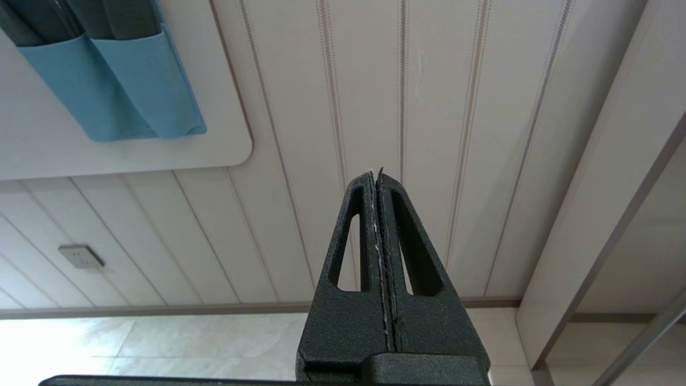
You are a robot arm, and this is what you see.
Input: How much more depth does the surface at x=467, y=220 have than the panelled wall at x=455, y=106? [inches] A rough figure will do.
Output: approx. 7 inches
Input: Find the depth of the surface at x=440, y=76. [inches] A rough figure will do.
Output: approx. 24 inches
Input: Report the point-to-point distance between the panelled wall at x=455, y=106 and the surface at x=470, y=46. [inches] A rough figure will do.
Output: approx. 4 inches
Input: Now find how far the surface at x=425, y=185 is from the blue fabric pockets at x=118, y=80. [inches] A rough figure will do.
Output: approx. 24 inches
Input: does the blue fabric pockets at x=118, y=80 exceed 50 inches in distance from the camera
Output: no
